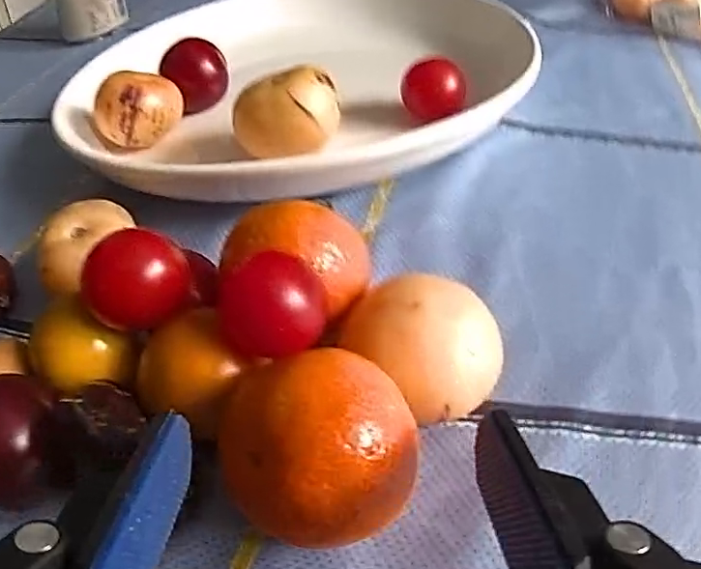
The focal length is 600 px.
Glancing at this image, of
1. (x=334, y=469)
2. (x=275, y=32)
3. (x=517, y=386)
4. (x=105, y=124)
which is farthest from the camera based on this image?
(x=275, y=32)

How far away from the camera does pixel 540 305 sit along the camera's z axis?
19.6cm

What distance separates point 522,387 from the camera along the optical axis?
0.17 m

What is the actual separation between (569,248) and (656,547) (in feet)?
0.53

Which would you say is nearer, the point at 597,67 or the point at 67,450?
the point at 67,450

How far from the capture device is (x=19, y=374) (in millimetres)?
155

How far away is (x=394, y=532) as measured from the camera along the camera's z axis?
0.476 ft

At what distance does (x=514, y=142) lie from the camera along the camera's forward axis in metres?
0.27

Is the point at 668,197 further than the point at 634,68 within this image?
No

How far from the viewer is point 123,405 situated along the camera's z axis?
0.13 metres

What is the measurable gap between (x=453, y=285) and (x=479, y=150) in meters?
0.12

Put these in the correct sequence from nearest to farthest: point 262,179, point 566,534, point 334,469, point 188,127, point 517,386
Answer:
point 566,534 → point 334,469 → point 517,386 → point 262,179 → point 188,127

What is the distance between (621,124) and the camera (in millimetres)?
278

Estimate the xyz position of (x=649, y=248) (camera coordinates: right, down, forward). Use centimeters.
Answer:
(11.6, -1.3, 21.1)

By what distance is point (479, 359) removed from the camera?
0.16 metres

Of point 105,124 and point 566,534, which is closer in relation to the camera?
point 566,534

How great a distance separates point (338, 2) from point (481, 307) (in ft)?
0.98

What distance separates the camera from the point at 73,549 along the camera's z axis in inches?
2.65

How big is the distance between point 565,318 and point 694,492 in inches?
2.91

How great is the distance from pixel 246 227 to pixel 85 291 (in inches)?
2.02

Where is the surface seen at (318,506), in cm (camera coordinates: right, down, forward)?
(-0.7, 4.7, 12.0)

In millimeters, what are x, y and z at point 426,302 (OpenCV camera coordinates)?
(21, 5, 161)

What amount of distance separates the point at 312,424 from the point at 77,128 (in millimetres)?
223
